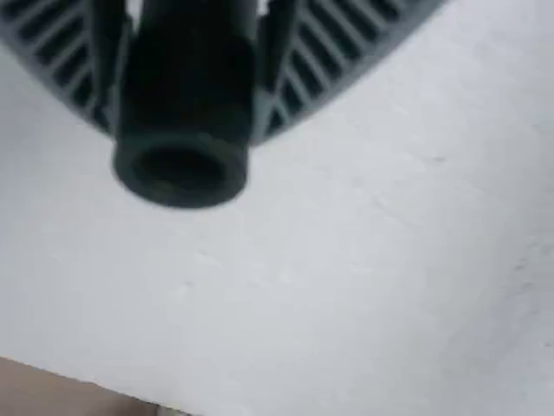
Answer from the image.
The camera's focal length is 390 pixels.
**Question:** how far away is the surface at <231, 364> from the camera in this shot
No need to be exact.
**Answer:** around 23 centimetres

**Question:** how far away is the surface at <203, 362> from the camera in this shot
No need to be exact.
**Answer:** around 23 centimetres

